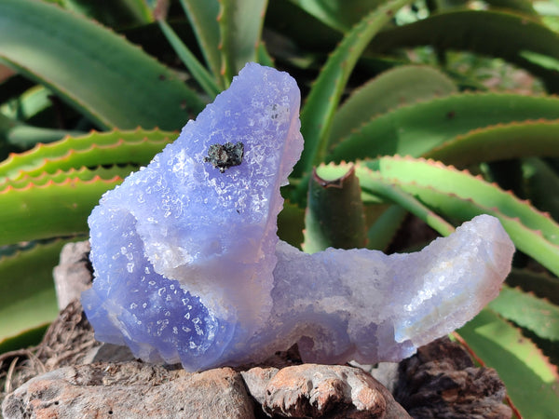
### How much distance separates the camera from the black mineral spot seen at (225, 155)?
About 10.0 in.

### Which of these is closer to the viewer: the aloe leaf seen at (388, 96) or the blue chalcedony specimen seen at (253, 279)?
The blue chalcedony specimen.

